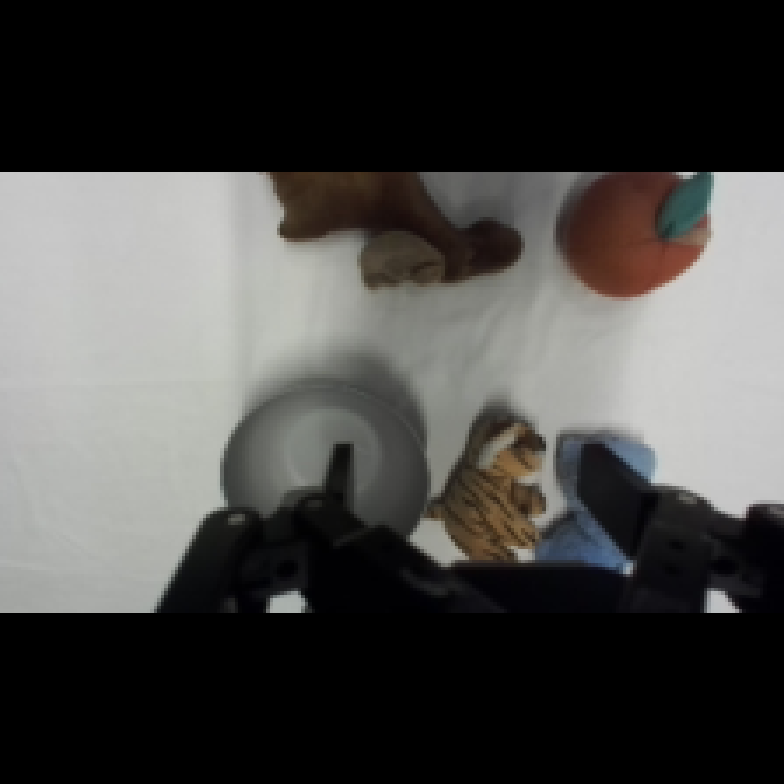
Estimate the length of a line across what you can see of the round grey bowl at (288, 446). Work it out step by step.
Real size ≈ 17.4 cm
Edges: (231, 440), (425, 469)
Apparent size = sqrt((425 - 231)^2 + (469 - 440)^2) = 196 px
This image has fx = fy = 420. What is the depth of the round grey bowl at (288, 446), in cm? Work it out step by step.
Depth = focal length * real size / apparent size = 420 * 17.4 / 196 = 37.3 cm
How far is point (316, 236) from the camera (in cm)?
33.3
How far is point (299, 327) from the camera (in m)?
0.379
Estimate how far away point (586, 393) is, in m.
0.396
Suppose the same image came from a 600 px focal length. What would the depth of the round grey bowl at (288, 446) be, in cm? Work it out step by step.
Depth = focal length * real size / apparent size = 600 * 17.4 / 196 = 53.3 cm
